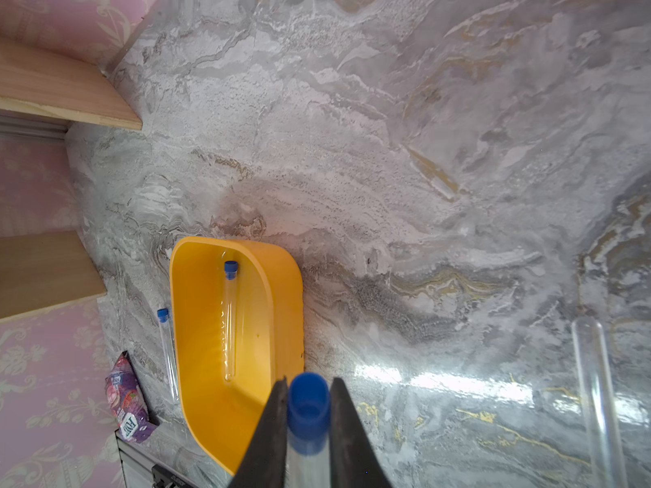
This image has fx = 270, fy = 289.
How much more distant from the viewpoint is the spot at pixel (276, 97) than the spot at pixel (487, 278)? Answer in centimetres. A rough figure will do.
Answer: 7 centimeters
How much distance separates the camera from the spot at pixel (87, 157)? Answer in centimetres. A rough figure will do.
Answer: 56 centimeters
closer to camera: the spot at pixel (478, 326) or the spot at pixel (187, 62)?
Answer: The spot at pixel (478, 326)
